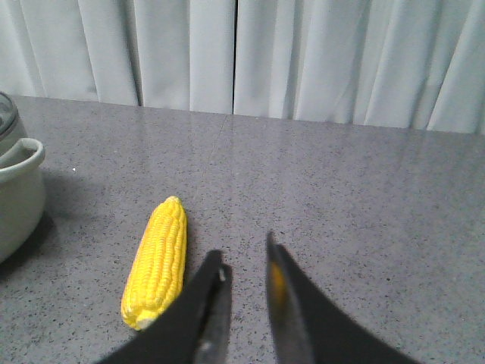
To grasp the corn, the gripper must open about 48 millimetres.
From the corn at column 158, row 262 to the white curtain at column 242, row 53 it is 480 millimetres.
